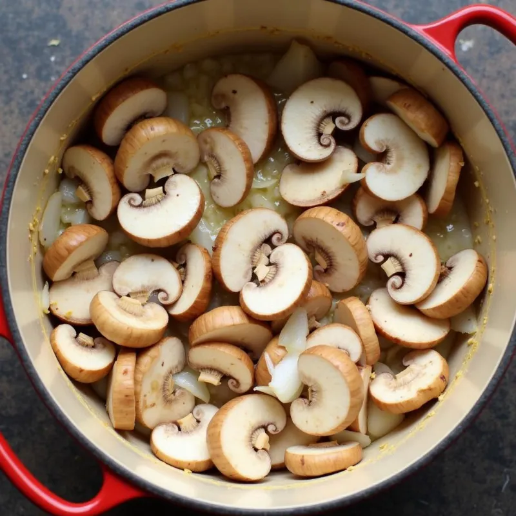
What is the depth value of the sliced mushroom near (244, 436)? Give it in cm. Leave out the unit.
46.3
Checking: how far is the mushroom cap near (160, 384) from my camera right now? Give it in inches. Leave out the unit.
18.6
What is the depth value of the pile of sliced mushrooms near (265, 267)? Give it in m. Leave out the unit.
0.476
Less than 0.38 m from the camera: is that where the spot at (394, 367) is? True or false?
false
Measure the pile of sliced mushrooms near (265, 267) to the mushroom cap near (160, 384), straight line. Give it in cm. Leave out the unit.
7.5
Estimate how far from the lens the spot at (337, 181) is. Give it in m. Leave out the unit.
0.482
